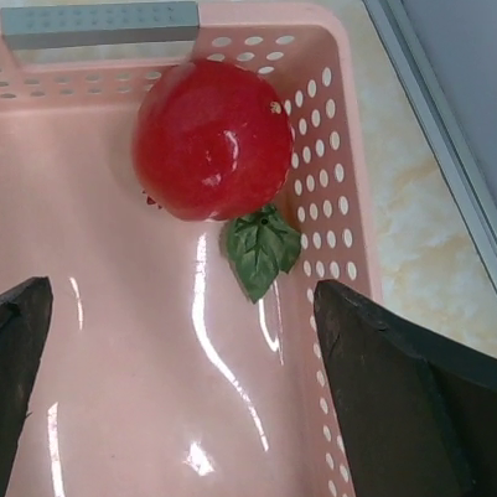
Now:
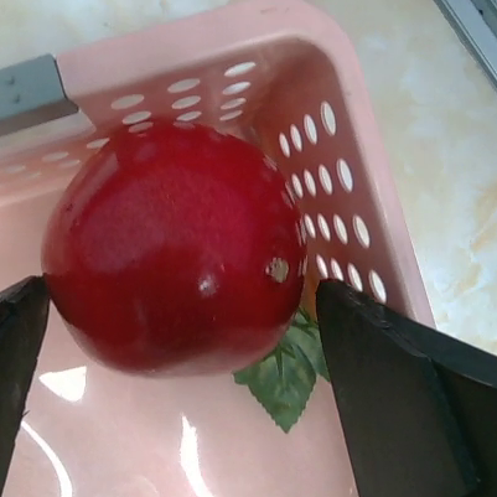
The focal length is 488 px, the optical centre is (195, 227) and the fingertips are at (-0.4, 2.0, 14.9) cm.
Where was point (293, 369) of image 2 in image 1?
[264, 262]
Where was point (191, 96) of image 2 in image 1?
[251, 52]
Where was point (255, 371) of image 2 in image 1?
[241, 258]
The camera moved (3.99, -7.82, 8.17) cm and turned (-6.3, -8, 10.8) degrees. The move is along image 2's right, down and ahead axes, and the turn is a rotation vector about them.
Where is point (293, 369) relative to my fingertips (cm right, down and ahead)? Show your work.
Match in image 1: (264, 262)
Lens distortion: small
With the camera's turn undone = (264, 262) rotated by (6.3, 8, -10.8) degrees = (335, 188)
Parallax in y = 188 − 369 = -181 px
Pixels from centre = 188 − 227 = -39 px
Depth = (focal length × move down − pixels from centre × move ahead) / parallax = (488 × (-7.82) − (-39) × 8.17) / (-181) = (-3816.16 − (-318.63)) / (-181) = -3497.53 / (-181) = 19.3 cm
Right of the camera = (x − centre x) × depth / focal length = (293 − 195) × 19.3 / 488 = 3.9 cm
Down from the camera = (y − centre y) × depth / focal length = (369 − 227) × 19.3 / 488 = 5.6 cm
Offset = (right, down, depth) − fingertips = (3.9, 5.6, 19.3) − (-0.4, 2.0, 14.9) = (4.3, 3.6, 4.4) cm
Between the fingers? no
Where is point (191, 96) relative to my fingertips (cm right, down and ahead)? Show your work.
Match in image 1: (251, 52)
Lens distortion: small
With the camera's turn undone = (251, 52) rotated by (6.3, 8, -10.8) degrees = (284, -31)
Parallax in y = -31 − 96 = -127 px
Pixels from centre = -31 − 227 = -258 px
Depth = (focal length × move down − pixels from centre × move ahead) / parallax = (488 × (-7.82) − (-258) × 8.17) / (-127) = (-3816.16 − (-2107.86)) / (-127) = -1708.3 / (-127) = 13.5 cm
Right of the camera = (x − centre x) × depth / focal length = (191 − 195) × 13.5 / 488 = -0.1 cm
Down from the camera = (y − centre y) × depth / focal length = (96 − 227) × 13.5 / 488 = -3.6 cm
Offset = (right, down, depth) − fingertips = (-0.1, -3.6, 13.5) − (-0.4, 2.0, 14.9) = (0.3, -5.6, -1.4) cm
Between the fingers? no
